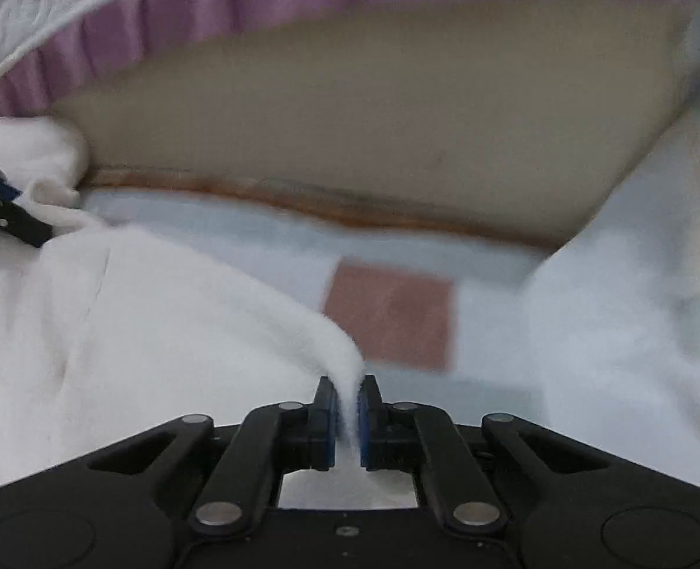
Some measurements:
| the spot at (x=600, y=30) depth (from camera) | 16.7 cm |
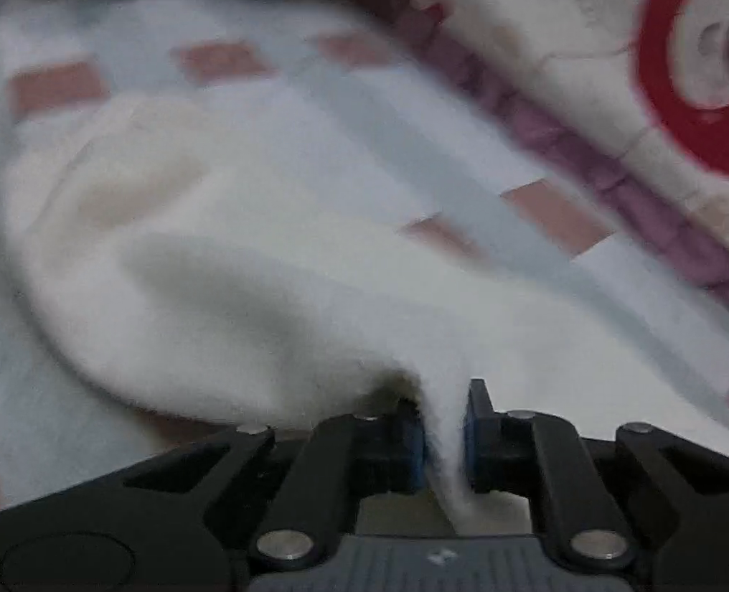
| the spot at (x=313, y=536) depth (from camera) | 6.5 cm |
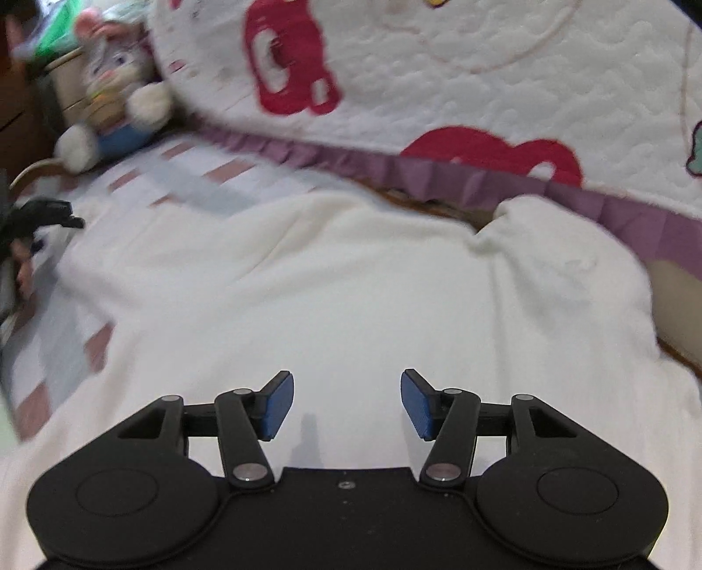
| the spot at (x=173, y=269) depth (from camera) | 28.3 cm |
